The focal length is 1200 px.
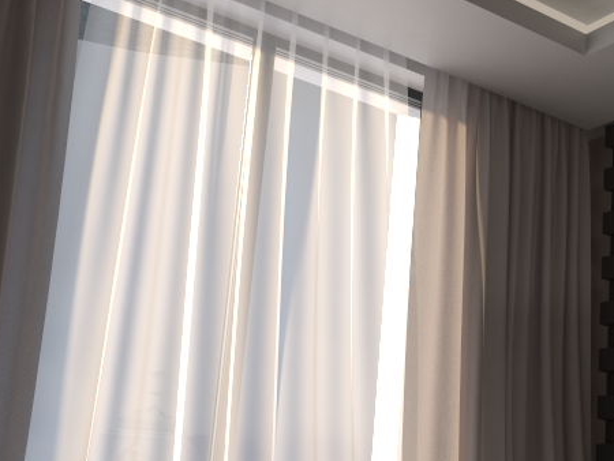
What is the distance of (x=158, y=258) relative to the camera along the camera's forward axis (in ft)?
13.1

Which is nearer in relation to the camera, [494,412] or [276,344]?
[276,344]

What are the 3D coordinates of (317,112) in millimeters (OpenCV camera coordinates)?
(42, -434, 4436)

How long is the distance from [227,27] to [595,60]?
4.65 ft

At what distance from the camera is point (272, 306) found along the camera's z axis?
4166 mm

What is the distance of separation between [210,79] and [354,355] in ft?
3.70

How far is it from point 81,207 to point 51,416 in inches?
25.7

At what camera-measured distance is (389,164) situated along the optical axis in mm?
4673

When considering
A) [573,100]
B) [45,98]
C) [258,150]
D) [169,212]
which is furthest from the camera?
[573,100]

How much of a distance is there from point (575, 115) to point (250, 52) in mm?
1614

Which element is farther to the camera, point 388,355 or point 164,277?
point 388,355

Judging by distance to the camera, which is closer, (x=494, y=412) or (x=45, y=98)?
(x=45, y=98)

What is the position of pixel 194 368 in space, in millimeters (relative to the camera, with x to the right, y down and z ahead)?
(-370, 461, 4047)

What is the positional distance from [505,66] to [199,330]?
5.37 ft

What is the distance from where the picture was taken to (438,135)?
4757mm

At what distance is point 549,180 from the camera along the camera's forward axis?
16.7 feet

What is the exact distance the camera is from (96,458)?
3806 millimetres

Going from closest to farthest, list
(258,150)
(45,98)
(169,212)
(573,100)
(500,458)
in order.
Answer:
(45,98)
(169,212)
(258,150)
(500,458)
(573,100)

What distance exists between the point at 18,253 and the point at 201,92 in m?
0.88

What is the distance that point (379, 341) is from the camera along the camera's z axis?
446 cm

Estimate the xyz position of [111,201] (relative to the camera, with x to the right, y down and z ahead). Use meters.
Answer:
(-0.61, -0.09, 3.89)

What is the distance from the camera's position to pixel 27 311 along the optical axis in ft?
11.8

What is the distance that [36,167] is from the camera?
3.70 meters
